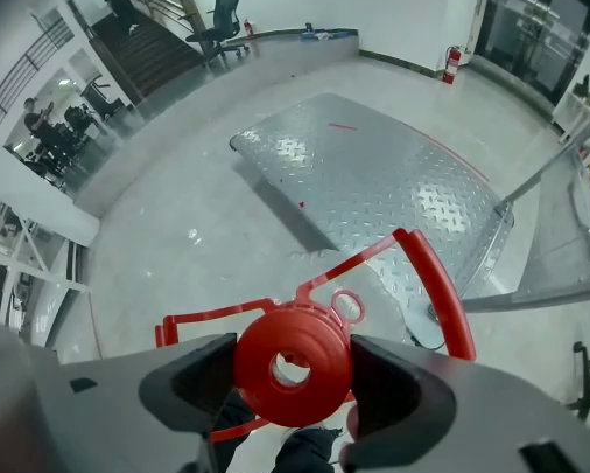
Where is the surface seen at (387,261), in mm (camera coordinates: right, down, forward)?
(236, 60, 414)

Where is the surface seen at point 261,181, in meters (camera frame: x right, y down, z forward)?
(-0.164, -0.273, 0.855)

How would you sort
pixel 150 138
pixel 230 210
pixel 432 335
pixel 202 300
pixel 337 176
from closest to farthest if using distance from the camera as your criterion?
pixel 432 335 < pixel 337 176 < pixel 202 300 < pixel 230 210 < pixel 150 138

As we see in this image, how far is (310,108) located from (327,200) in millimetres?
579

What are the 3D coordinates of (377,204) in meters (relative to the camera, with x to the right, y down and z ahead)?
(0.239, -0.094, 0.485)

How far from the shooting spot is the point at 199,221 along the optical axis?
0.82 m

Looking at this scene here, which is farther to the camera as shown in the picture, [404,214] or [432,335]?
[404,214]

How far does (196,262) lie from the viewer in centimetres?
73.2

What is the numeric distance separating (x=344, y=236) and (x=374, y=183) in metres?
0.21

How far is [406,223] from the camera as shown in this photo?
447 millimetres

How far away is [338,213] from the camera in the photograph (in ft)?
1.62

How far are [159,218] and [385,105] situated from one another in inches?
65.46

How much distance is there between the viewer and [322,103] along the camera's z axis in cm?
78.1

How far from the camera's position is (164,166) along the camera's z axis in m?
1.13

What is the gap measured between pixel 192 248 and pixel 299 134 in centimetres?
68.9

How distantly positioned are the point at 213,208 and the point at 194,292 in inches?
16.34

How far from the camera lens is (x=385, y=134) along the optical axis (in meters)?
0.61

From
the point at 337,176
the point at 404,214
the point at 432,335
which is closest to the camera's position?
the point at 432,335

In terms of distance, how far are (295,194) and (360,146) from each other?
319 millimetres

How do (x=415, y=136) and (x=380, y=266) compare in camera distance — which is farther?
(x=415, y=136)

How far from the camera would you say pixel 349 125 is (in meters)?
0.66

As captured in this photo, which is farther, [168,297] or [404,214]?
[168,297]

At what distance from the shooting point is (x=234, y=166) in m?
0.95
